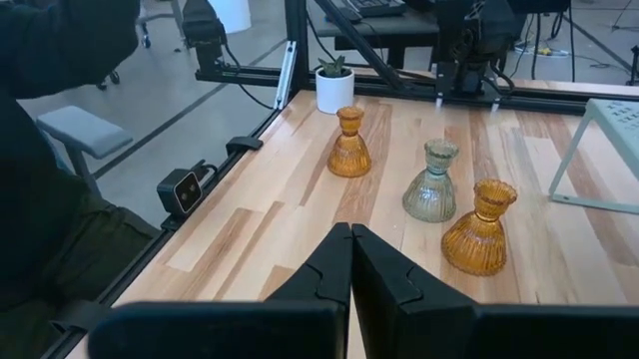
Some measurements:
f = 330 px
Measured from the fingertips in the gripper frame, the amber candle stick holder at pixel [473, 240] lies 5.8 in to the right, 4.7 in down and 7.8 in forward.
